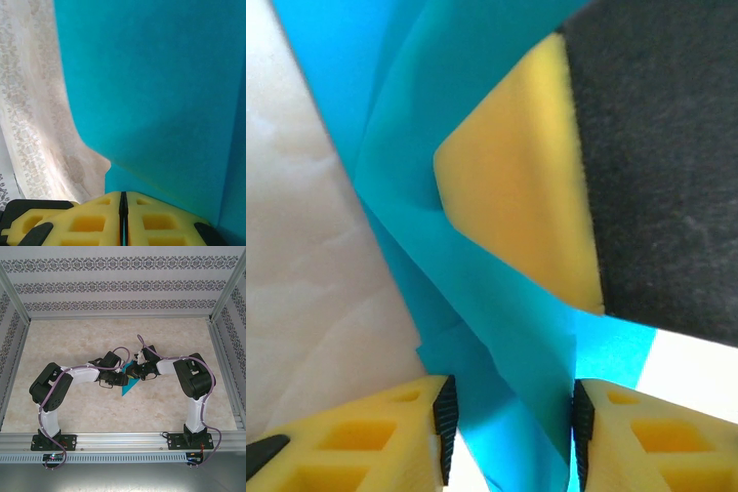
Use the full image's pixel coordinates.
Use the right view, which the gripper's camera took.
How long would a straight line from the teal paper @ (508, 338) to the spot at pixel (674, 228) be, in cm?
roughly 6.1 centimetres
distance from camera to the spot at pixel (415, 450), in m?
roughly 0.061 metres
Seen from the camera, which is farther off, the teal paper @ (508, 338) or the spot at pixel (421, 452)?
the teal paper @ (508, 338)
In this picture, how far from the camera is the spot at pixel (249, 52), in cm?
roughly 7.1 centimetres
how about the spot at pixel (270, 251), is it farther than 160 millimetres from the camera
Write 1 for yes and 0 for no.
0
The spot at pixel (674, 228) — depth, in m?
roughly 0.045 metres
